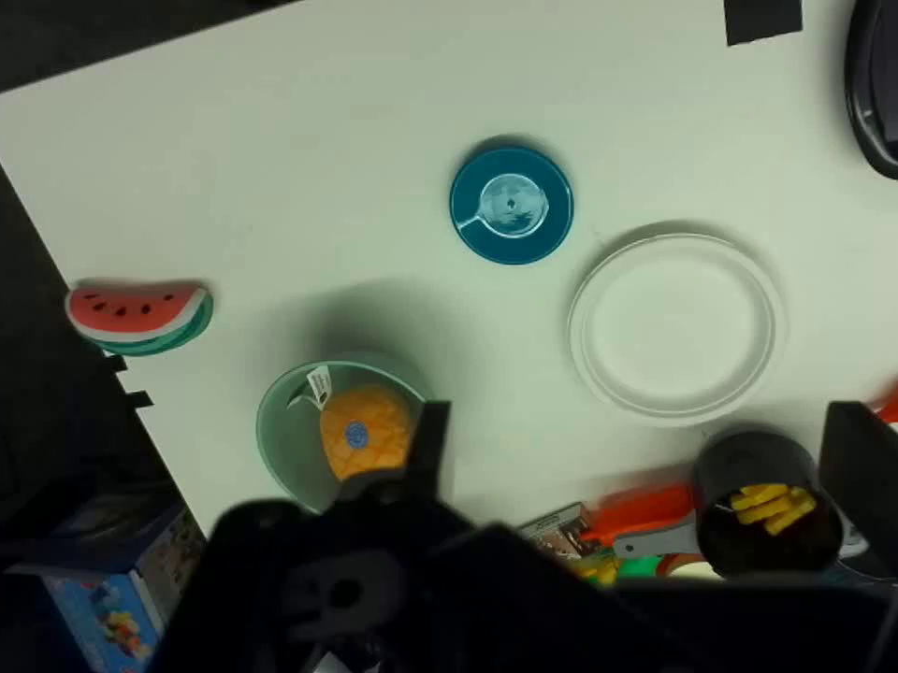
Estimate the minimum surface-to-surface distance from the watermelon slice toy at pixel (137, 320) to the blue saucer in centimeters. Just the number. 23.1
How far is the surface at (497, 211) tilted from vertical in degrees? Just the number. 88
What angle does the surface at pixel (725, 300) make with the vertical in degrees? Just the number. 88
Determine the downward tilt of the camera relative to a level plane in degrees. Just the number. 61
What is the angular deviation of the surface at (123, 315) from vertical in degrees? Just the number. 35
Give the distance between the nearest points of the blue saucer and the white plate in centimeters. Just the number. 3.8
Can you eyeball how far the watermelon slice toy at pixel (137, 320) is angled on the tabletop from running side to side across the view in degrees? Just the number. 4
